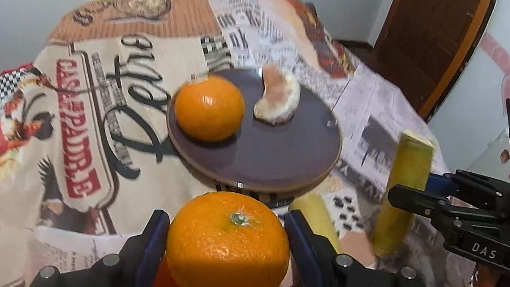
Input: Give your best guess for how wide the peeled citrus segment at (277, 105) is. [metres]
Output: My estimate is 0.045 metres.
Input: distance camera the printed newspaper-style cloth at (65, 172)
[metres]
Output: Estimated at 0.188 metres.
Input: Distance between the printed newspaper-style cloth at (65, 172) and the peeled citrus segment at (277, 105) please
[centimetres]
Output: Best guess: 24.0 centimetres.
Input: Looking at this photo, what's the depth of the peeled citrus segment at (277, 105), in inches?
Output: It's about 10.2 inches away.
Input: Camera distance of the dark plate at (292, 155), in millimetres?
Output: About 237 millimetres.
